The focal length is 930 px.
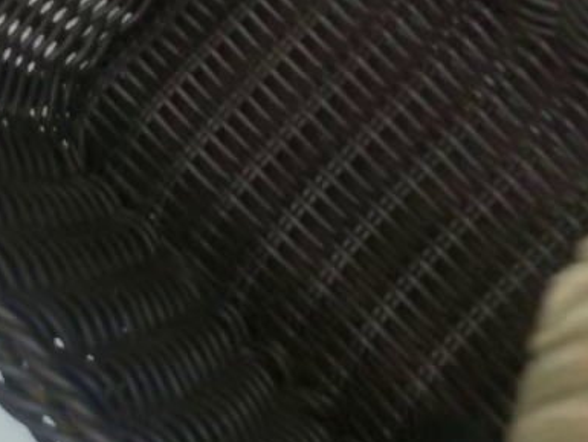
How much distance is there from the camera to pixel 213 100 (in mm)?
319

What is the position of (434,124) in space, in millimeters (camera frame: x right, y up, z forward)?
(45, 31, 305)

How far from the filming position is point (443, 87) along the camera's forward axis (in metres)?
0.306

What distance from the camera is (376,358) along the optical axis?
0.961 ft

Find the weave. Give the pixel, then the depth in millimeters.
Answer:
[194, 184], 315 millimeters

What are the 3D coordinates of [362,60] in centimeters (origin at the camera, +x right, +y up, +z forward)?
(2.2, 5.3, 31.3)

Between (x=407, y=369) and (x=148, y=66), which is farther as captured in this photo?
(x=148, y=66)

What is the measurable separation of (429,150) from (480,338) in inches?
2.43

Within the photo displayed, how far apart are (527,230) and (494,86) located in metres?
0.047

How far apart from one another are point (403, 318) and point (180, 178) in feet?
0.291

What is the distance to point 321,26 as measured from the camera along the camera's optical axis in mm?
317

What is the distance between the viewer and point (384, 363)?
0.292 m

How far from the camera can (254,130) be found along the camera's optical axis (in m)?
0.315

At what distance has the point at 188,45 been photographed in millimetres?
325

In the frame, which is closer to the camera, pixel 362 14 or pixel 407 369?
pixel 407 369

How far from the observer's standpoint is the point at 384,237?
30.1cm

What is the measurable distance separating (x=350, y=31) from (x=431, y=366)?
0.371ft
